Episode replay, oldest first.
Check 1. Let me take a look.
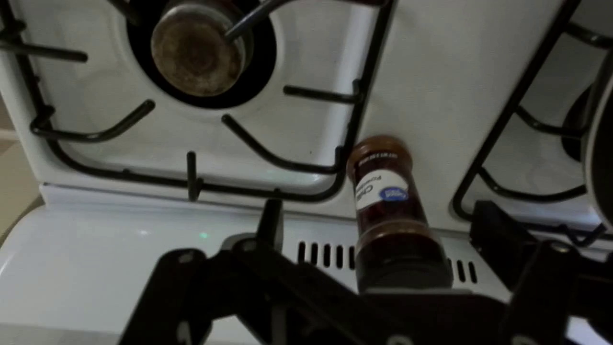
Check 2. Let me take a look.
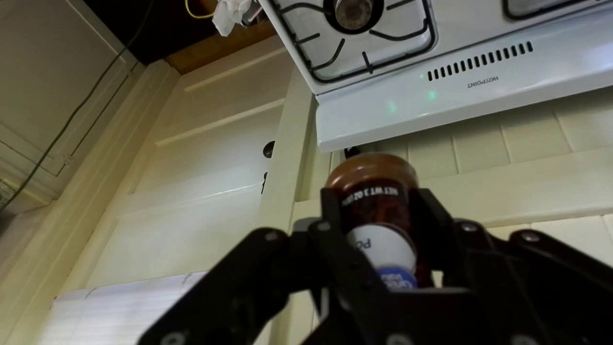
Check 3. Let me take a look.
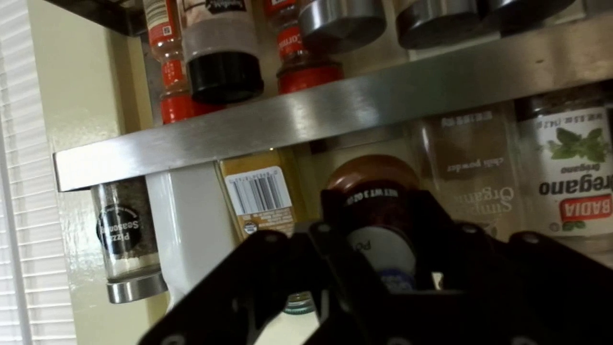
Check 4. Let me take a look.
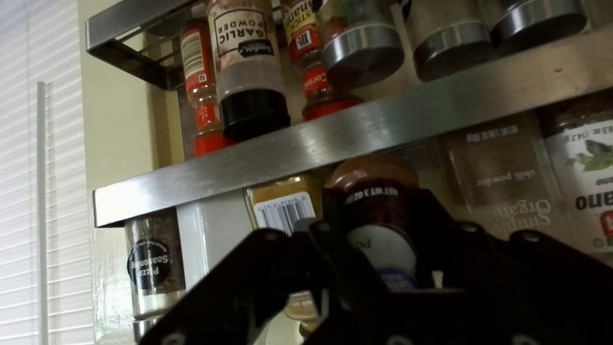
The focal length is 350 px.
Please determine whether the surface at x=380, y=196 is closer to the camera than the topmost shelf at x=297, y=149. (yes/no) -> Yes.
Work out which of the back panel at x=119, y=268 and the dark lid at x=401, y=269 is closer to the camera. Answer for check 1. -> The dark lid.
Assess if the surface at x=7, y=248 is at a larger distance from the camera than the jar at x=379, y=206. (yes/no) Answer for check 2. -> Yes.
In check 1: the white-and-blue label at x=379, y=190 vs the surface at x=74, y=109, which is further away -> The surface at x=74, y=109.
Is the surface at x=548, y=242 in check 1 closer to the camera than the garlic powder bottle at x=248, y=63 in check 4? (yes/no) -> Yes.
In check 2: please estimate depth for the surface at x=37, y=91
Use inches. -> 57 inches.
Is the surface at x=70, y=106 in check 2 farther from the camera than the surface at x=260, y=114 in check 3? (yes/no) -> Yes.
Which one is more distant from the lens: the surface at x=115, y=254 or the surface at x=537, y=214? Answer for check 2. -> The surface at x=115, y=254.
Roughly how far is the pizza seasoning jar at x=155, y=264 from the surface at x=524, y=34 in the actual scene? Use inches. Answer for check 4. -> 10 inches.
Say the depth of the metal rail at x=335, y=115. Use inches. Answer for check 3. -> 6 inches.
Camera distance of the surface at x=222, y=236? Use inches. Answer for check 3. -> 8 inches.
